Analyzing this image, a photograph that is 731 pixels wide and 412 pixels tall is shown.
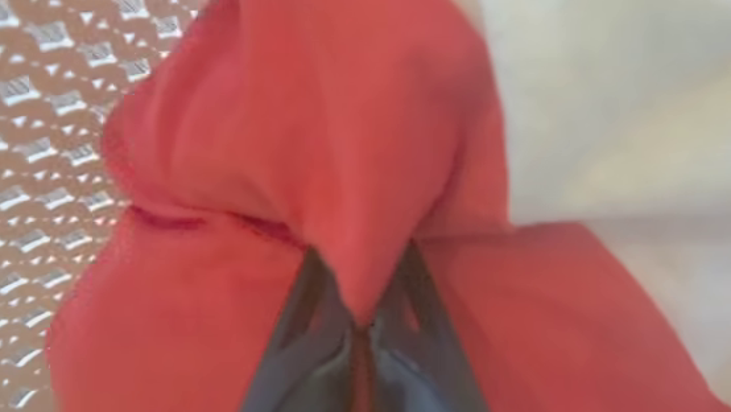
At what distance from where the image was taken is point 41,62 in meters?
0.126

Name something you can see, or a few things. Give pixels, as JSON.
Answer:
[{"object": "clothing", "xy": [639, 97]}]

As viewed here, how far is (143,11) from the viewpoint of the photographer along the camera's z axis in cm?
13.5

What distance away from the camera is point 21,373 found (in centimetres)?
17.7

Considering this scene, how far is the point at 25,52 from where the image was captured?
0.398 ft

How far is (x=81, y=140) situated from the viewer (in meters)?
0.149
